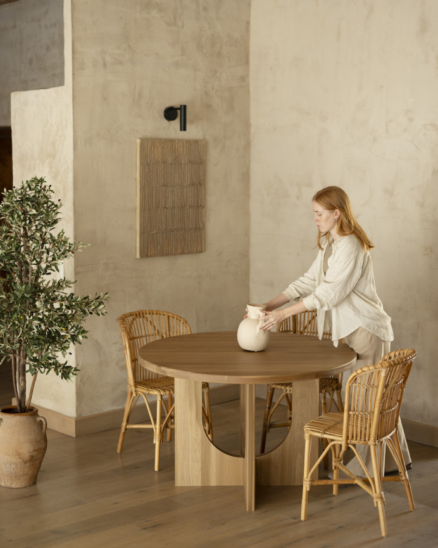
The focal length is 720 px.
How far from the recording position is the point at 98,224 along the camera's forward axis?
4973 mm

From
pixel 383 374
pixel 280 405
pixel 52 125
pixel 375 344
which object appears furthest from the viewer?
pixel 280 405

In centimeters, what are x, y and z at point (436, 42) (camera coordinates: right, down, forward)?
(140, -149, 461)

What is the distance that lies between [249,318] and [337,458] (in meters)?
0.87

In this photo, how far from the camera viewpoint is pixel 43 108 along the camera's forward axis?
5.00 meters

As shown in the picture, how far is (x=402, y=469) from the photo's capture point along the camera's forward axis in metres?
3.74

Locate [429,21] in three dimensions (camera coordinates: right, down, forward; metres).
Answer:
(1.36, -1.63, 4.64)

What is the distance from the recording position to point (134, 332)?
492cm

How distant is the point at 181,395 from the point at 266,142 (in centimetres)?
254

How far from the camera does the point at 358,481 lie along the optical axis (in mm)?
3623

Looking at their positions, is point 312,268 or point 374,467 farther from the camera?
point 312,268

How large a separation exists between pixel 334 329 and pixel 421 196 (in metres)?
1.30

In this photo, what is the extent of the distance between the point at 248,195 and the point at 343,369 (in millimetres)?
2599

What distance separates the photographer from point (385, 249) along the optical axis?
5.03 metres

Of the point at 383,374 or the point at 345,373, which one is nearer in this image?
the point at 383,374

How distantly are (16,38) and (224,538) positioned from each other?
5.95 m

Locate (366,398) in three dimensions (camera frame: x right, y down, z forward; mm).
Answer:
(726, 609, 3523)

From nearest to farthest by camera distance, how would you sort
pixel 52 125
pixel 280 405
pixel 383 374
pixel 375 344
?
pixel 383 374 < pixel 375 344 < pixel 52 125 < pixel 280 405

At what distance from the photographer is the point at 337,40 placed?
5.21 metres

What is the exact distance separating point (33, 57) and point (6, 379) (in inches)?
130

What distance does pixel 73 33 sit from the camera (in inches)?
186

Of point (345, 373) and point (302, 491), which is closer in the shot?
point (302, 491)

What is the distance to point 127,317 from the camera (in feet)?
15.7
